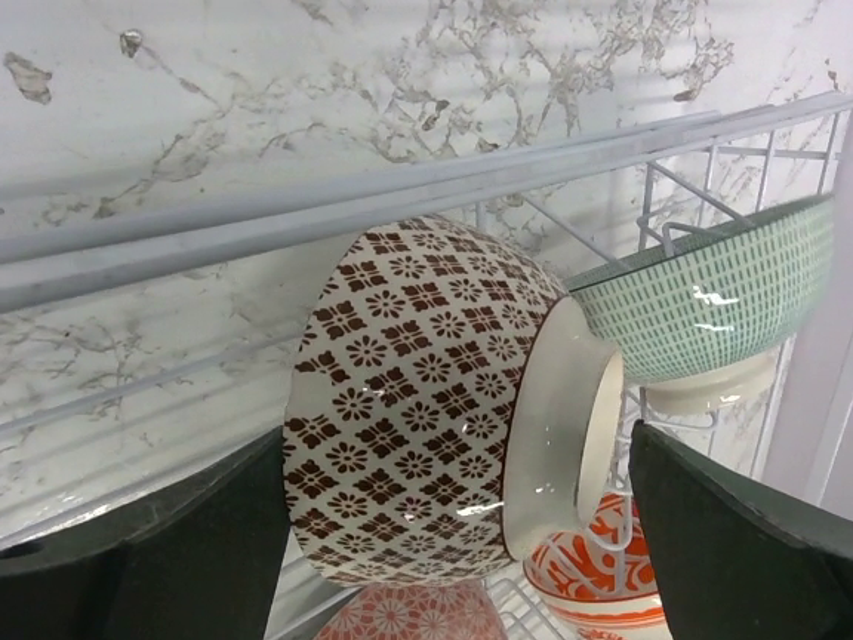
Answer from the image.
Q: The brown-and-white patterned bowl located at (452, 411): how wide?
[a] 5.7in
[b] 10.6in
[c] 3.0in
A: c
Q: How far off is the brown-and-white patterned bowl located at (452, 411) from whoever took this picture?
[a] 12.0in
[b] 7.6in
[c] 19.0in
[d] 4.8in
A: d
